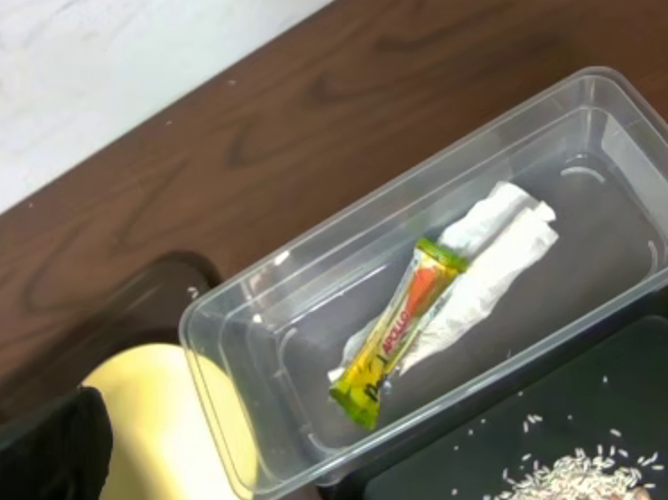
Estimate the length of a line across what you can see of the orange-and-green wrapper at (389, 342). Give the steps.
True span ~ 13.5 cm
Edge pixels: (348, 415), (443, 248)
Span in pixels = sqrt((443 - 348)**2 + (415 - 248)**2) = 192 px
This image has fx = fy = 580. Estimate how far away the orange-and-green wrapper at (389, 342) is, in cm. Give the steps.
Distance = focal length * true span / span in pixels = 580 * 13.5 / 192 = 40.8 cm
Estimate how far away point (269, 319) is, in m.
0.45
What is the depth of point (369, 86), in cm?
51.2
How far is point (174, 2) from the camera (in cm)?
47.5
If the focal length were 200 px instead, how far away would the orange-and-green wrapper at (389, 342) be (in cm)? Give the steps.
Distance = focal length * true span / span in pixels = 200 * 13.5 / 192 = 14.1 cm
